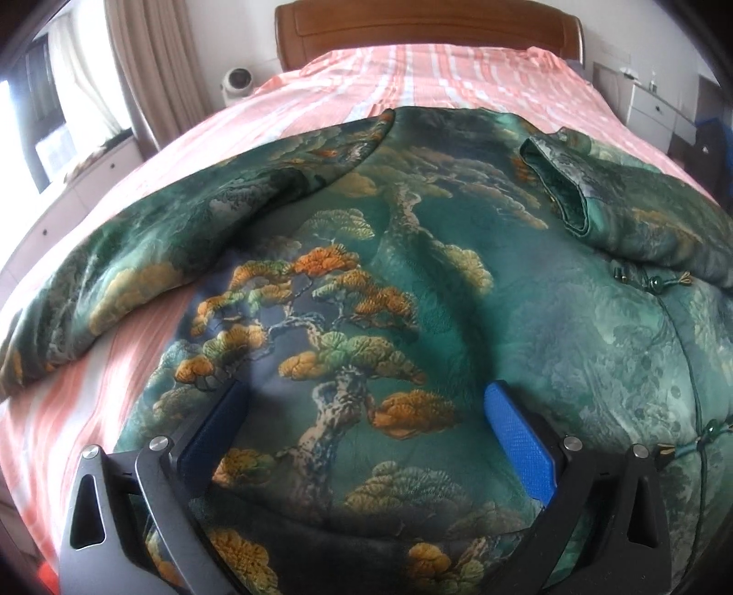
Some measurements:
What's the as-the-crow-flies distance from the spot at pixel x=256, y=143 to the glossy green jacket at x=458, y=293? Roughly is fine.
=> 0.35 m
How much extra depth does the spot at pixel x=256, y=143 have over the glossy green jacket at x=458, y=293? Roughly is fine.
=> 0.21 m
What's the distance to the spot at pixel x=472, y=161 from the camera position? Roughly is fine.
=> 0.19 m
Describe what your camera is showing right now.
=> A shiny green garment with a tree pattern is spread out on a pink and white striped bed, with my two blue-padded gripper jaws in front of it.
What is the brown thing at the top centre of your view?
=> It is the wooden headboard of a bed.
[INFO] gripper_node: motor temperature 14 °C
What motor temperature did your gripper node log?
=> 14 °C
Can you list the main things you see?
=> Garment, bed, curtains, drawers, gripper jaws
